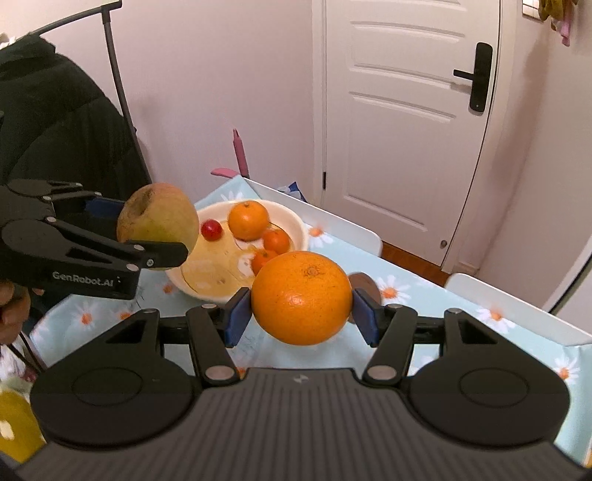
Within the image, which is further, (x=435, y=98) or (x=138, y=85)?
(x=435, y=98)

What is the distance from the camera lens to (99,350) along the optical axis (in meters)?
0.06

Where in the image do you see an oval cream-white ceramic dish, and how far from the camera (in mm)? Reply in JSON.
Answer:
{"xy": [296, 229], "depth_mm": 391}

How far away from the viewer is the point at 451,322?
7.8 centimetres

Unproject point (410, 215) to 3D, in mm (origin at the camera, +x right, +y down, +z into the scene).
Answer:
(551, -67, 1299)

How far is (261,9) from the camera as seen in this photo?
798 millimetres

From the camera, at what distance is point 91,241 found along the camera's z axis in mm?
124

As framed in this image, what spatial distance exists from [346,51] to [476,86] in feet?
1.91

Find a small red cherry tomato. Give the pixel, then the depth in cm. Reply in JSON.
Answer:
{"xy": [211, 229], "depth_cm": 39.5}

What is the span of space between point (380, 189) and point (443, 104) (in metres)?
0.55

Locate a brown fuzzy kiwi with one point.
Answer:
(364,286)

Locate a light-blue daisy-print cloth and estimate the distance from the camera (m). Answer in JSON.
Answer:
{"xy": [436, 296], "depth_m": 0.316}

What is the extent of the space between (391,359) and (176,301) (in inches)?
12.91

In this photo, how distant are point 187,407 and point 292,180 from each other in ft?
4.60

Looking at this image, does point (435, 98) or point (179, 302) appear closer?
point (179, 302)

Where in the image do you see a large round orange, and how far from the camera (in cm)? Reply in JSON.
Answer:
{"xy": [301, 298], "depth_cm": 12.1}

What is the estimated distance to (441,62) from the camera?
814 mm

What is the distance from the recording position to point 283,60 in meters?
1.01

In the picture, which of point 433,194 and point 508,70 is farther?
point 433,194

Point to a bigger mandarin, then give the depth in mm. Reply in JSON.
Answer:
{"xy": [248, 220], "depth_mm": 379}

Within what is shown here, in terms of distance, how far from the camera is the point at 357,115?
1.19 metres

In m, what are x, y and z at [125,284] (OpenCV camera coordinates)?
(-0.087, 0.028, 0.116)

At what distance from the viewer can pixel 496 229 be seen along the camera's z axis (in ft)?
3.32
